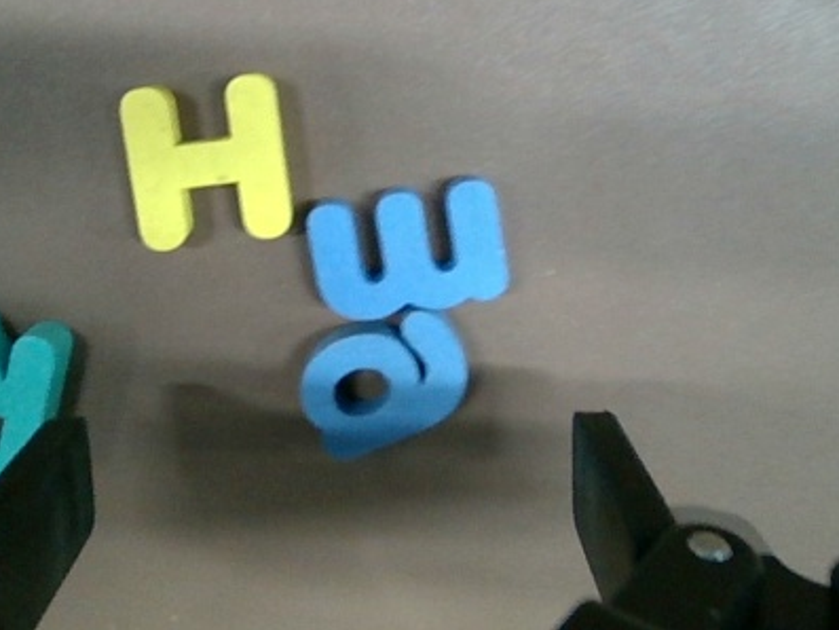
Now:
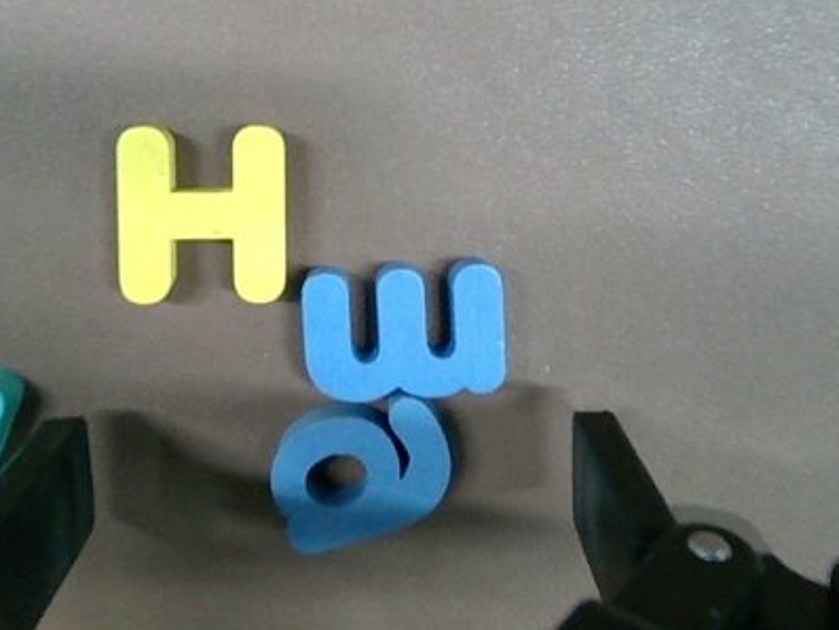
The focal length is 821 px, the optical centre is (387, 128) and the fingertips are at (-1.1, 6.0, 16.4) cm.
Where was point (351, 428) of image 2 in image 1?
[369, 343]
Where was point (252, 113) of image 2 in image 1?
[242, 62]
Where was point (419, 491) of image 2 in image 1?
[439, 395]
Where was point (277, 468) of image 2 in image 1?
[305, 386]
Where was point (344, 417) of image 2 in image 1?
[361, 334]
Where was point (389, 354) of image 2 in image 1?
[396, 273]
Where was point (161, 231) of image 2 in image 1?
[172, 182]
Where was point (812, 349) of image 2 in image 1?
[809, 227]
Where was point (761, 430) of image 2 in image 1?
[765, 308]
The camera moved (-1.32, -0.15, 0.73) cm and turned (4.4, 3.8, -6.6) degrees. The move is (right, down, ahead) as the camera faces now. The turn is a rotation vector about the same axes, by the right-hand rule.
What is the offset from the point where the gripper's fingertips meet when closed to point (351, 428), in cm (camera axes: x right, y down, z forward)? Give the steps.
In image 1: (369, 343)
Lens distortion: small
With the camera's turn undone = (369, 343) rotated by (-4.4, -3.8, 6.6) degrees = (284, 406)
Parallax in x = 284 - 351 = -67 px
Pixels from centre = 284 - 387 = -103 px
Depth = (focal length · move right - pixels from centre · move ahead) / parallax = (821 · (-1.32) - (-103) · 0.73) / (-67) = (-1083.72 - (-75.19)) / (-67) = -1008.53 / (-67) = 15.1 cm
Right of the camera = (x - centre x) · depth / focal length = (351 - 387) · 15.1 / 821 = -0.7 cm
Down from the camera = (y - centre y) · depth / focal length = (428 - 128) · 15.1 / 821 = 5.5 cm
Offset = (right, down, depth) - fingertips = (-0.7, 5.5, 15.1) - (-1.1, 6.0, 16.4) = (0.4, -0.5, -1.3) cm
Between the fingers? yes
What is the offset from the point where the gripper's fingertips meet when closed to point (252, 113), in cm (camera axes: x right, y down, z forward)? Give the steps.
In image 1: (242, 62)
Lens distortion: small
With the camera's turn undone = (242, 62) rotated by (-4.4, -3.8, 6.6) degrees = (191, 105)
Parallax in x = 191 - 252 = -61 px
Pixels from centre = 191 - 387 = -196 px
Depth = (focal length · move right - pixels from centre · move ahead) / parallax = (821 · (-1.32) - (-196) · 0.73) / (-61) = (-1083.72 - (-143.08)) / (-61) = -940.64 / (-61) = 15.4 cm
Right of the camera = (x - centre x) · depth / focal length = (252 - 387) · 15.4 / 821 = -2.5 cm
Down from the camera = (y - centre y) · depth / focal length = (113 - 128) · 15.4 / 821 = -0.3 cm
Offset = (right, down, depth) - fingertips = (-2.5, -0.3, 15.4) - (-1.1, 6.0, 16.4) = (-1.4, -6.3, -1.0) cm
Between the fingers? no
